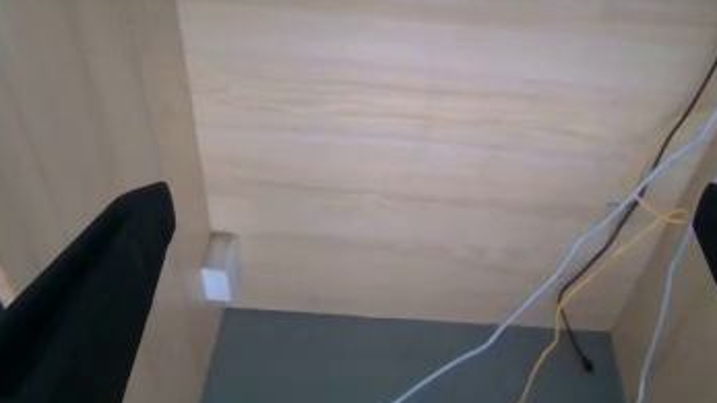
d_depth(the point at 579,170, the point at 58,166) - 47.9cm.
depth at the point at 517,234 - 114.1cm.
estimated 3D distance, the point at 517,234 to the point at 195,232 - 51.1cm.
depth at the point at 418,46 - 91.5cm.
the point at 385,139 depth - 102.1cm.
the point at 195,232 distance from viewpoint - 106.4cm.
